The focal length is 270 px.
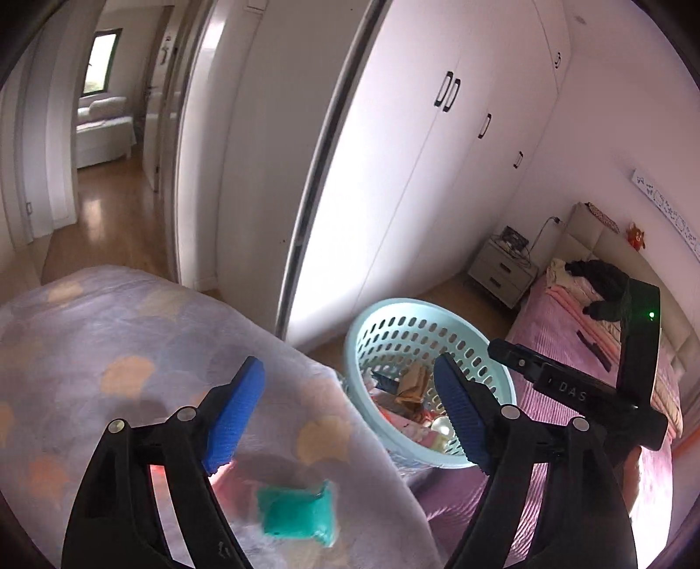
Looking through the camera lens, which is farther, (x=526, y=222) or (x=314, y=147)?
(x=526, y=222)

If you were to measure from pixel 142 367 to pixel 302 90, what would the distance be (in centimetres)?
63.4

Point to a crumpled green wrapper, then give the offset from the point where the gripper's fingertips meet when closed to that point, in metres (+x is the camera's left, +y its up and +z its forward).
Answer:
(298, 514), offset (0.034, -0.113, -0.002)

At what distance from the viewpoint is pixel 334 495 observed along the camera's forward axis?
0.16 metres

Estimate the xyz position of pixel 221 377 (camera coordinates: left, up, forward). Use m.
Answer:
(0.113, -0.077, 0.208)

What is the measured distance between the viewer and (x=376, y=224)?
821 millimetres

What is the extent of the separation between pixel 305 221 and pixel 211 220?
638 millimetres

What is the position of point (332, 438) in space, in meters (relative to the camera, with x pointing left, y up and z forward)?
(0.015, -0.124, 0.201)

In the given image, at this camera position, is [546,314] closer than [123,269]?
No

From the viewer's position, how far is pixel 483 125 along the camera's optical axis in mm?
866

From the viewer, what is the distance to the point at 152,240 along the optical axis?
1376mm

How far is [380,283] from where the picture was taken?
116.5cm

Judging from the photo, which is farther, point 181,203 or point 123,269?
point 181,203

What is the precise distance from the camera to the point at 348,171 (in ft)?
1.90

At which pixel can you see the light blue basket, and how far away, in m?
[394,315], 0.417 m

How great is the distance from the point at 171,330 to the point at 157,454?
0.668 feet

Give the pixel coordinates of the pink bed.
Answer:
(537, 398)

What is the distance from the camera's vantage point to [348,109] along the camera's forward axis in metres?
0.45

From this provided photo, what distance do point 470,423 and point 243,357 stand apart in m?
0.21

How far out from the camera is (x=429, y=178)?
0.87m

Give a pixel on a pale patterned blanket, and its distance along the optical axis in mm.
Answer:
(131,342), 191 mm
